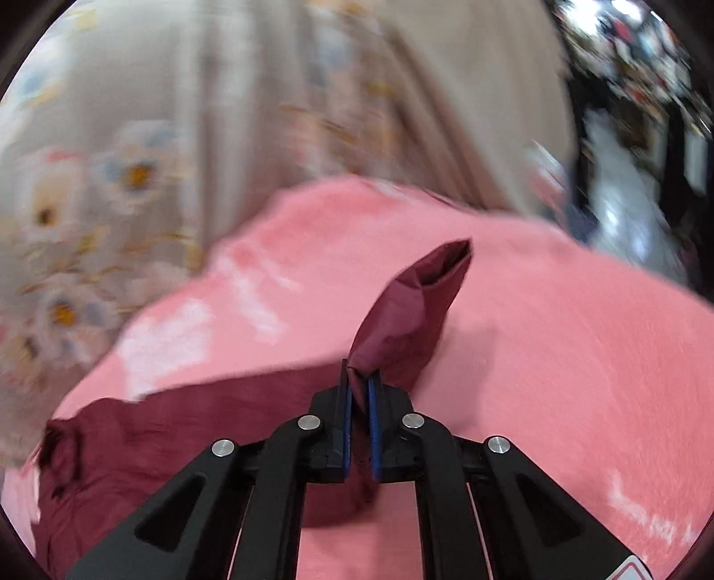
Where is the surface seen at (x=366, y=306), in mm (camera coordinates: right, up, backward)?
(8, -9, -326)

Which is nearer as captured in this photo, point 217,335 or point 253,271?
point 217,335

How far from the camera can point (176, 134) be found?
0.321 meters

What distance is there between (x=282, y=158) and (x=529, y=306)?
1.534 ft

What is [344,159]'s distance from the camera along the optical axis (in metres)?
0.498

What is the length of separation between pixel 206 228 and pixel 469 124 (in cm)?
52.9

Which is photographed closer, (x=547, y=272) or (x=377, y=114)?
(x=547, y=272)

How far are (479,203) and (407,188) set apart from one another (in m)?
0.162

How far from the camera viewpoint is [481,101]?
1.320 feet

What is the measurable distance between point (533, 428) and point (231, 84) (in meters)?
0.596

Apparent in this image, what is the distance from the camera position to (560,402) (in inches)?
6.71

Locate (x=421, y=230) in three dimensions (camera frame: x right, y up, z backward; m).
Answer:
(0.094, 0.104, -0.407)

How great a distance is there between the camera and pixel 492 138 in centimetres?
44.8

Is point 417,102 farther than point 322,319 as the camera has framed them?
Yes

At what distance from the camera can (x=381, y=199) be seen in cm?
50.7

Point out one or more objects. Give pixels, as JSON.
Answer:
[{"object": "floral curtain", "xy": [134, 179]}]

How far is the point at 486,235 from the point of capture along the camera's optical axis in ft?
1.180

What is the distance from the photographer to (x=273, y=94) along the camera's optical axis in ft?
1.199
